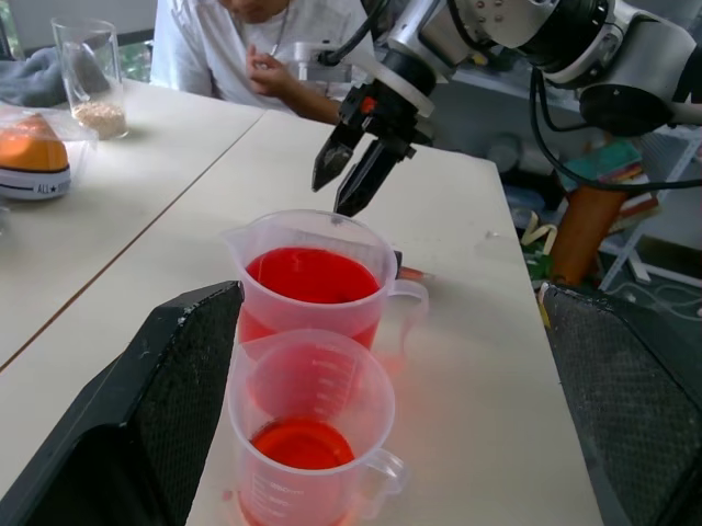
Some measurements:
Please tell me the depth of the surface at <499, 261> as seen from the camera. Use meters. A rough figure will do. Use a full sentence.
The depth at the surface at <499, 261> is 0.47 metres.
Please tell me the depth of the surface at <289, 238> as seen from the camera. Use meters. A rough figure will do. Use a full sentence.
The depth at the surface at <289, 238> is 0.29 metres.
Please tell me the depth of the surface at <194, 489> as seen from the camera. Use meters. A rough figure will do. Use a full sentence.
The depth at the surface at <194, 489> is 0.07 metres.
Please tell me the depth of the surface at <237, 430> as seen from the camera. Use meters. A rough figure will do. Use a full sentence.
The depth at the surface at <237, 430> is 0.18 metres.
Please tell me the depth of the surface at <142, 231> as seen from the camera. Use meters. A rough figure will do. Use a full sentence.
The depth at the surface at <142, 231> is 0.40 metres.
